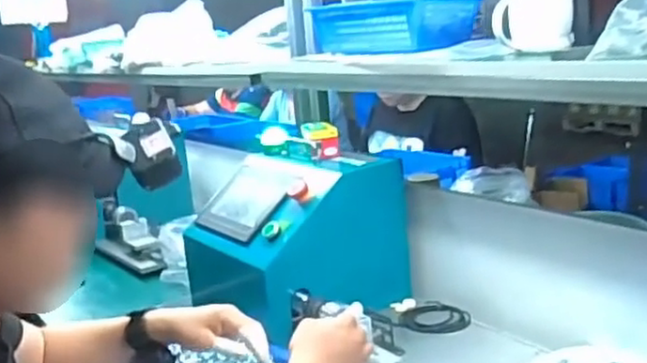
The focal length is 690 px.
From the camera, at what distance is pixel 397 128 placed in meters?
2.400

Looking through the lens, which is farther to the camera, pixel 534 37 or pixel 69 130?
pixel 534 37

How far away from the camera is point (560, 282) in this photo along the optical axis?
1049 millimetres

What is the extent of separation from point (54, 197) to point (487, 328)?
0.721m

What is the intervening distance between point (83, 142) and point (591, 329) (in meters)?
0.767

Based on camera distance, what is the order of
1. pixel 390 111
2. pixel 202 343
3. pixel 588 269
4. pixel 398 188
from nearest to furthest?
1. pixel 202 343
2. pixel 588 269
3. pixel 398 188
4. pixel 390 111

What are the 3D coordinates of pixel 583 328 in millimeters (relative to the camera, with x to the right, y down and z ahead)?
(389, 220, 1029)

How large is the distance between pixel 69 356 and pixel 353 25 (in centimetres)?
75.2

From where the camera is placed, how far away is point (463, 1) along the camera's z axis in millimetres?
1230

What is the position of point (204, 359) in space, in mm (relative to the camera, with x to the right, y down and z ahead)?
(-179, 267, 1034)

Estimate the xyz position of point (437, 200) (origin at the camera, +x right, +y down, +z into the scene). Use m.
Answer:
(0.188, 0.031, 1.139)

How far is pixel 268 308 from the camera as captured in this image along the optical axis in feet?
3.488

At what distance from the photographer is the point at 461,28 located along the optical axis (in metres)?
1.254

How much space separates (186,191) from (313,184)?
83.6 centimetres

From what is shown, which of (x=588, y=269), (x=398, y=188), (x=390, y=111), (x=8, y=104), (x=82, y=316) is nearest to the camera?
(x=8, y=104)

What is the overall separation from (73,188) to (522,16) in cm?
66.9

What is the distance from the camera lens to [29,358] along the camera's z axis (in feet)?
3.100

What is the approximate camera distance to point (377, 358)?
3.113 ft

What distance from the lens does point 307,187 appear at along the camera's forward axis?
1125mm

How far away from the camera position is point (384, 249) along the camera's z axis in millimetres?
1205

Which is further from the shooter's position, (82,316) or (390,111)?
(390,111)

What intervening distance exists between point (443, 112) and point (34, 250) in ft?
5.971

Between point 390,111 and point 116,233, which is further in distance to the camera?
point 390,111
